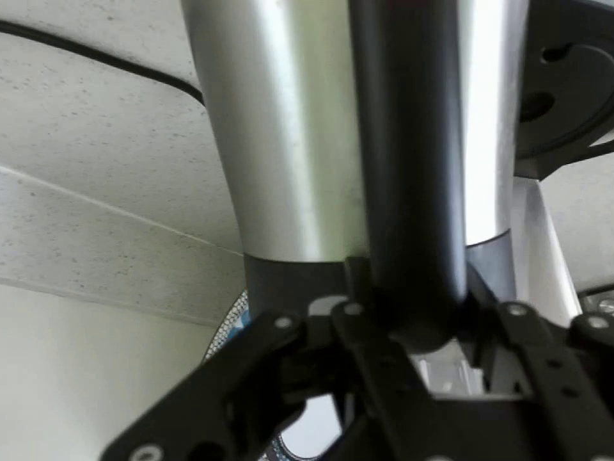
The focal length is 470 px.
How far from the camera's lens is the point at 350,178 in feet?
0.508

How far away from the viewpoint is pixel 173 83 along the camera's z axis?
35.2 centimetres

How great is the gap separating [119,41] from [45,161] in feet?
0.563

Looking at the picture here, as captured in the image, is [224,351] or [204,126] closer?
[224,351]

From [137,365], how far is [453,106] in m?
0.473

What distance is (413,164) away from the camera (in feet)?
0.395

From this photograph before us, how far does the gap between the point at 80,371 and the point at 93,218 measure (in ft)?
0.502

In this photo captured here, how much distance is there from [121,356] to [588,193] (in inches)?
21.82

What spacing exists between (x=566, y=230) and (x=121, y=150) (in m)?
0.569

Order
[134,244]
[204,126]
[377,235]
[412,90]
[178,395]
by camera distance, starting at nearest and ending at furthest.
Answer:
1. [178,395]
2. [412,90]
3. [377,235]
4. [204,126]
5. [134,244]

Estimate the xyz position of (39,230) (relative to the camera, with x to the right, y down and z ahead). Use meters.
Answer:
(-0.252, 0.000, 0.449)

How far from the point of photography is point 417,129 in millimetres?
117

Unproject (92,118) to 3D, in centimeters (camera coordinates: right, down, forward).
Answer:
(-17.4, -9.1, 38.6)

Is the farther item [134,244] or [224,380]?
[134,244]

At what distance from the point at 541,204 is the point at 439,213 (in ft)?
1.162

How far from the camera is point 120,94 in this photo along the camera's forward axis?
364 millimetres

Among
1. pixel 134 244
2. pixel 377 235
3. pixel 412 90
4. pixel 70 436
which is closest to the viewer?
pixel 412 90

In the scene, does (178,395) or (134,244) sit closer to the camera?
(178,395)

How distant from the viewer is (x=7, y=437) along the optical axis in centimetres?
40.2

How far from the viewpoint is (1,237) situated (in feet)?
1.391

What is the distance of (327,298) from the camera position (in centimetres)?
16.4

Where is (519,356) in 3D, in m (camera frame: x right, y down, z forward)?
(0.045, 0.026, 0.098)

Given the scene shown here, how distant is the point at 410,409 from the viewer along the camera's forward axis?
0.265 feet
